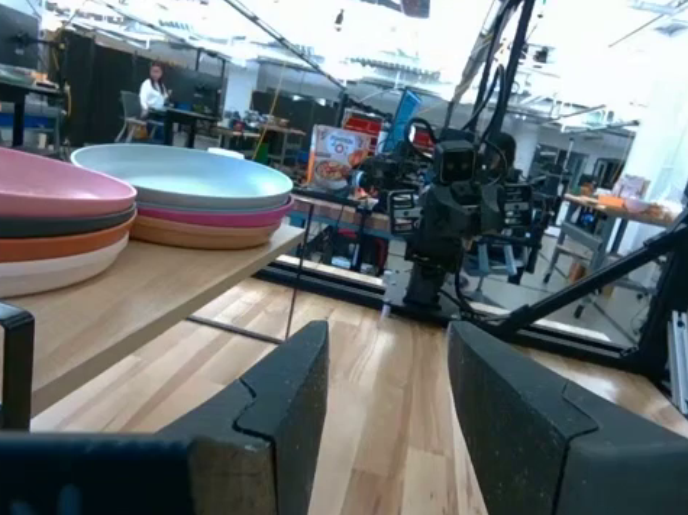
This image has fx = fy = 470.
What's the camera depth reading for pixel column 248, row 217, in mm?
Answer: 394 mm or so.
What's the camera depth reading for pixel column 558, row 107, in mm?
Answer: 4515 mm or so.
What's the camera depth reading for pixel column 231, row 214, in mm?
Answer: 380 mm or so.
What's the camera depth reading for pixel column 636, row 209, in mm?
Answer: 3761 mm or so.
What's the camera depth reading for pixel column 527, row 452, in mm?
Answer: 69 mm or so.
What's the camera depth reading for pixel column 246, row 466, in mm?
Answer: 46 mm or so.
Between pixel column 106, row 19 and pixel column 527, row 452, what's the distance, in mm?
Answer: Roughly 5434 mm in a straight line.
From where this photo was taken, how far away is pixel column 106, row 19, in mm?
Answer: Roughly 4450 mm.
